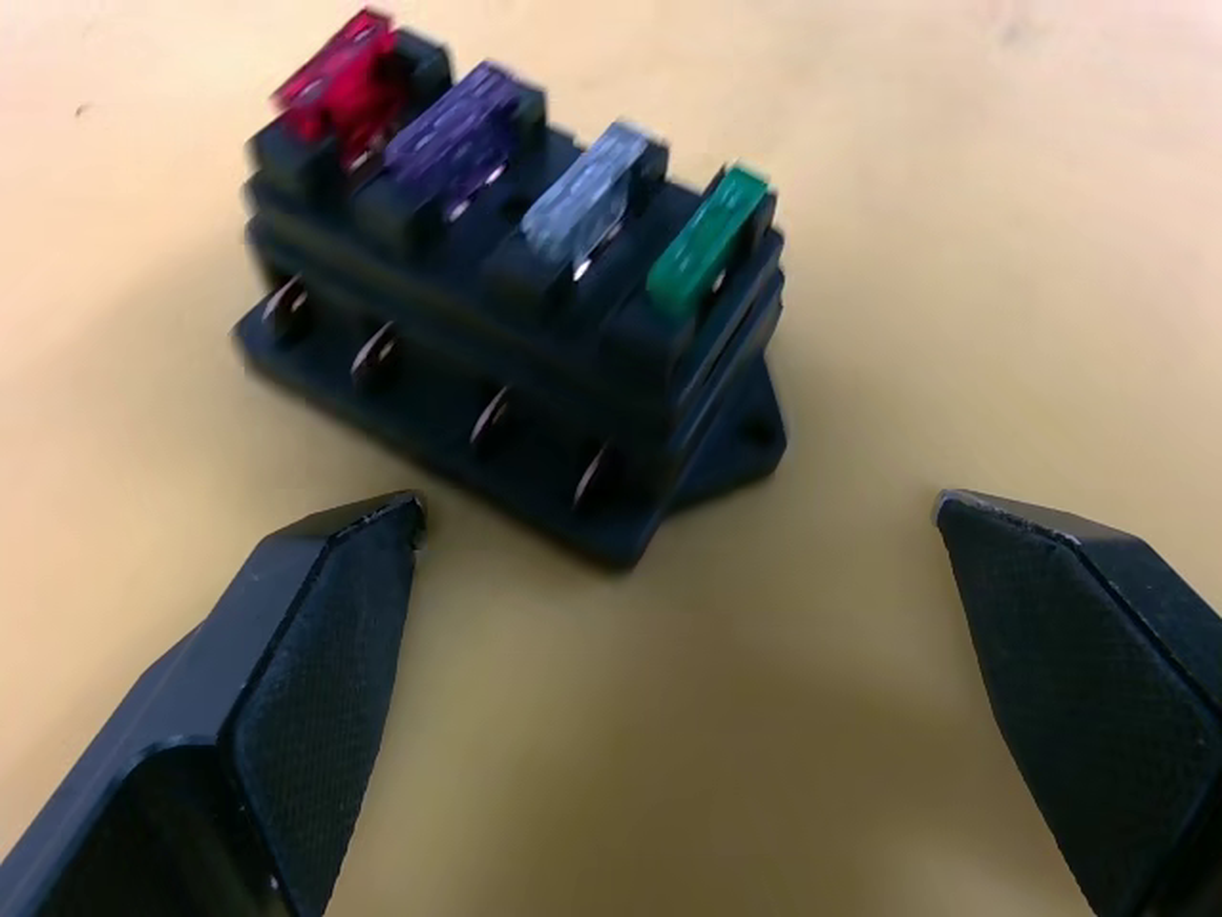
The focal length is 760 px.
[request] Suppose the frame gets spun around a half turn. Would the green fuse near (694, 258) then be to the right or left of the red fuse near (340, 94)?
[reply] Left
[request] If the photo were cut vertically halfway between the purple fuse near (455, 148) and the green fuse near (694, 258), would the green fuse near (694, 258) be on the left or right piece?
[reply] Right
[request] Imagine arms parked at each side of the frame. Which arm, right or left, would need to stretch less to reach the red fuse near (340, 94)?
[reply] Left
